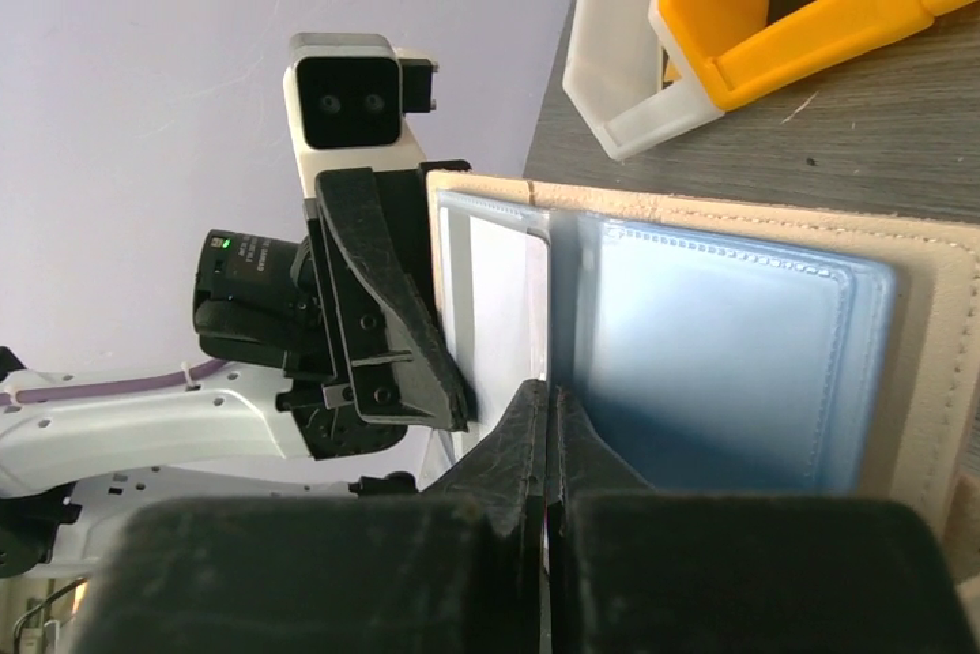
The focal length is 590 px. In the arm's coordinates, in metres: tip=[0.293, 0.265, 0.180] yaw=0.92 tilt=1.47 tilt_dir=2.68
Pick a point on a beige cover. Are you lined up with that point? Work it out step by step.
Beige cover: at (949, 258)
Going straight down, the gripper lands at: (945, 471)
Gap right in the image ~ 0.096 m
Gap up in the image ~ -0.014 m, ignoring height (the point only appears above the landing spot because of the viewpoint)
Image right, in the arm's axes = (cos(yaw), sin(yaw)) = (cos(0.92), sin(0.92)) = (0.606, 0.796)
Image up, in the arm's axes = (-sin(yaw), cos(yaw)) = (-0.796, 0.606)
Move = gap right * image right + gap up * image up = 0.096 * (0.606, 0.796) + (-0.014) * (-0.796, 0.606) = (0.069, 0.068) m
New position = tip + move = (0.293, 0.265) + (0.069, 0.068) = (0.362, 0.333) m
Distance to move = sqrt(0.069**2 + 0.068**2) = 0.097 m
Lined up (within 0.02 m)? 0.097 >= 0.02, so no
